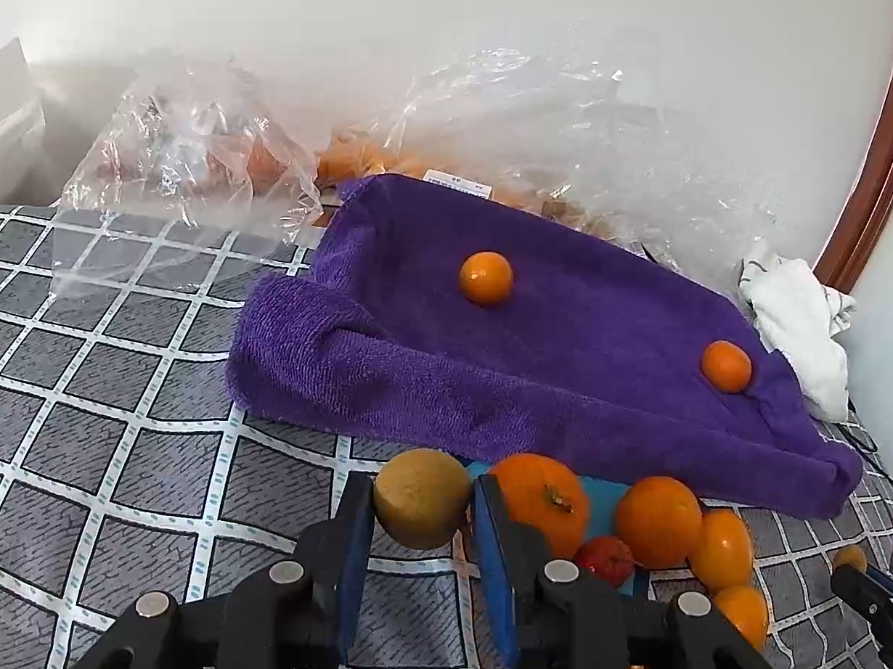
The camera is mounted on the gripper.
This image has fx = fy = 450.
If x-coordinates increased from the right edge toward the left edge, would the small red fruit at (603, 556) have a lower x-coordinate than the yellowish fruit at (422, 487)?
yes

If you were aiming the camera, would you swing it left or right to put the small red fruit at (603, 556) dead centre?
right

